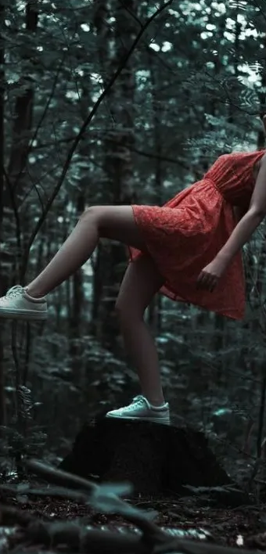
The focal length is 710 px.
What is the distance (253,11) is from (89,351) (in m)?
4.17

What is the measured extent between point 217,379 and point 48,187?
9.64ft

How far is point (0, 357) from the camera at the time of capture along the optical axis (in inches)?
235

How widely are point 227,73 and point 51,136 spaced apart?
303cm

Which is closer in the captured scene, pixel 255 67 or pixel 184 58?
pixel 255 67

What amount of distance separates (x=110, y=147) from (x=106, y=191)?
1.79m

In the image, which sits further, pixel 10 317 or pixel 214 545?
pixel 10 317

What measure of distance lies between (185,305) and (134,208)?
605 cm

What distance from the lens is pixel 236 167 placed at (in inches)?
147

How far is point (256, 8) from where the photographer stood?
4489 millimetres

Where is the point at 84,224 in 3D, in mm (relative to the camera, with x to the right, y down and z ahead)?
(-238, -257, 3503)

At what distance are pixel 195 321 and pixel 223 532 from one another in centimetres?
979

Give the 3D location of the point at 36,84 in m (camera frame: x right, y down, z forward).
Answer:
(-0.71, -1.42, 5.21)

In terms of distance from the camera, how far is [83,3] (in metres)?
4.91

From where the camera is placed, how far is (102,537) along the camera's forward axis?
66.3 inches

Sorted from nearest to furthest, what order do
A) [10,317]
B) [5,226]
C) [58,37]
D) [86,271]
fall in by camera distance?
[10,317]
[58,37]
[5,226]
[86,271]

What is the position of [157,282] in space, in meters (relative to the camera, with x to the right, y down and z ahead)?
(0.14, 0.03, 3.92)

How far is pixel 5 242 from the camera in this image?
6886mm

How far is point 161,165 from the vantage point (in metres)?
11.0

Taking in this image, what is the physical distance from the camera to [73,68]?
4718 millimetres

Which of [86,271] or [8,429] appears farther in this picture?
[86,271]

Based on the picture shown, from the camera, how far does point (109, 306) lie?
868 cm

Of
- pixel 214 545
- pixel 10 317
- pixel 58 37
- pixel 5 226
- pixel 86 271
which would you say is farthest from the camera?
pixel 86 271
